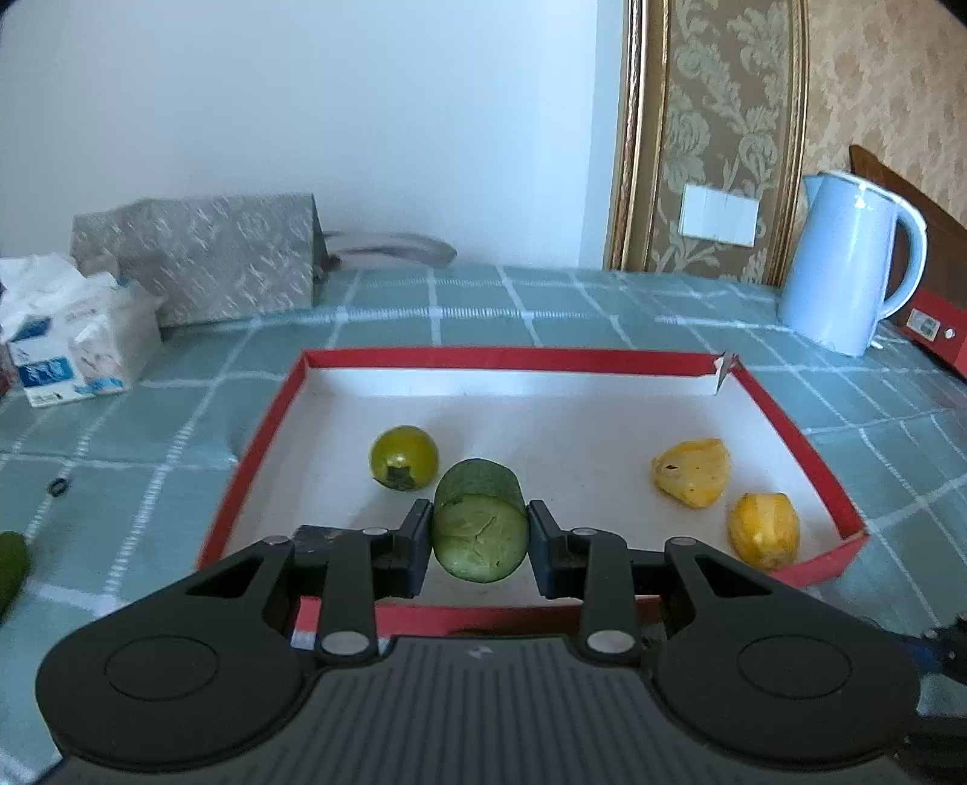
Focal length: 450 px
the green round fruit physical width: 34 mm
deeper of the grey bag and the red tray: the grey bag
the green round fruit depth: 214 mm
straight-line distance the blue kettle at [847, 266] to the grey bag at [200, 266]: 757 mm
